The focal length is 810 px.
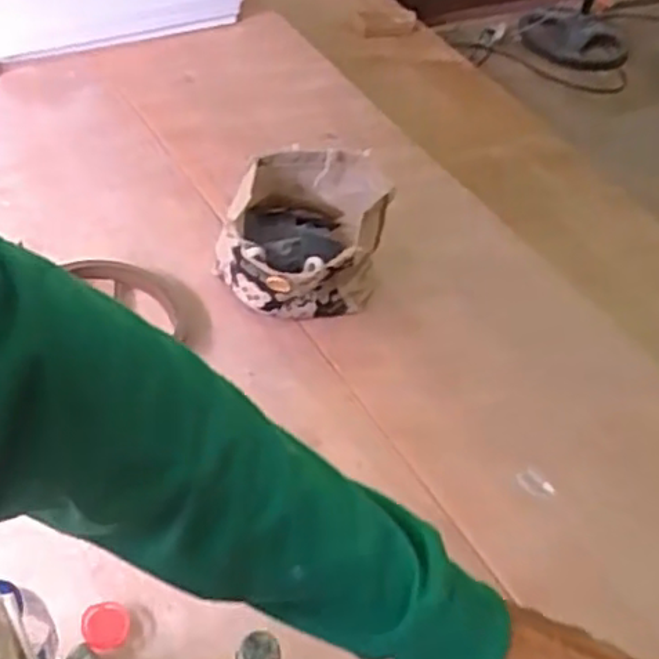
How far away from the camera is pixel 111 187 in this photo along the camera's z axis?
3.904 feet

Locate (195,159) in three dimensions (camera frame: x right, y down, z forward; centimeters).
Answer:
(-23.5, -29.8, 140.0)

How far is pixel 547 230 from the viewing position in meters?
1.757

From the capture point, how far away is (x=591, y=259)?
1.722 m

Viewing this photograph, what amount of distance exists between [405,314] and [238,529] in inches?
31.63

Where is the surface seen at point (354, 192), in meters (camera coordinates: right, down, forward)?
(0.032, -0.182, 1.074)

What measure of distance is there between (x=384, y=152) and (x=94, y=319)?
1051mm

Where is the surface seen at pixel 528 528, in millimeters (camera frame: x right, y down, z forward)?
(211, 212, 879)

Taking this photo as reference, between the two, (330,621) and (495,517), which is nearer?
(330,621)

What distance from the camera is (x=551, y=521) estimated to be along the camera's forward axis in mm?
880

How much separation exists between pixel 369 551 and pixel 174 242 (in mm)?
909

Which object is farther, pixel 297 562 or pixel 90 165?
pixel 90 165

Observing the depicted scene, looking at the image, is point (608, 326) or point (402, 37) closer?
point (608, 326)

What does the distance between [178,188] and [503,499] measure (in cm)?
63.4

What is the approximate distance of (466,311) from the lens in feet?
3.678

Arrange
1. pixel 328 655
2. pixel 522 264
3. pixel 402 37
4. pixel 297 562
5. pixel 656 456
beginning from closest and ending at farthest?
pixel 297 562, pixel 328 655, pixel 656 456, pixel 522 264, pixel 402 37

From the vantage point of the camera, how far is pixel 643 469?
1.036 metres

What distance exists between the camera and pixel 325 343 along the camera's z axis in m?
1.047

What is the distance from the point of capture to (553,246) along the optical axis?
68.94 inches

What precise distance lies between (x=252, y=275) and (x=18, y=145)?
1.954 feet

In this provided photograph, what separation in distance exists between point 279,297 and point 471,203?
414mm

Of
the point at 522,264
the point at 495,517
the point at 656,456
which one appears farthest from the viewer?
the point at 522,264

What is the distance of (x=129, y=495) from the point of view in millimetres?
301
